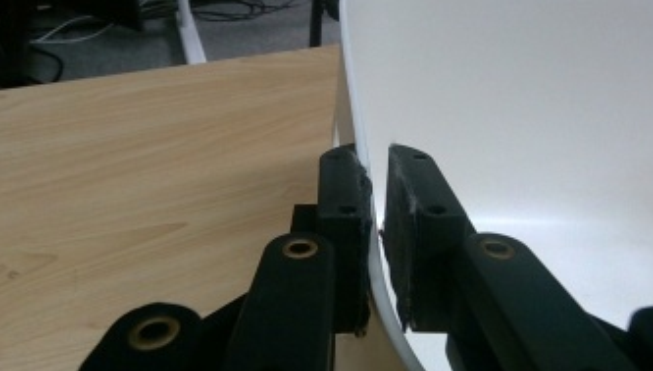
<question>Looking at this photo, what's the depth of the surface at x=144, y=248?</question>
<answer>About 25 cm.</answer>
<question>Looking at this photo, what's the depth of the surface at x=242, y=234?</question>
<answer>About 26 cm.</answer>
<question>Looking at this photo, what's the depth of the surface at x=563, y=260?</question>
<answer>About 25 cm.</answer>
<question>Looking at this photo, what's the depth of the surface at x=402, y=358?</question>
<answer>About 7 cm.</answer>
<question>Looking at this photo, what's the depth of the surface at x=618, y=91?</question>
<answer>About 23 cm.</answer>
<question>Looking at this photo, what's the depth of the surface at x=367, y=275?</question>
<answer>About 8 cm.</answer>
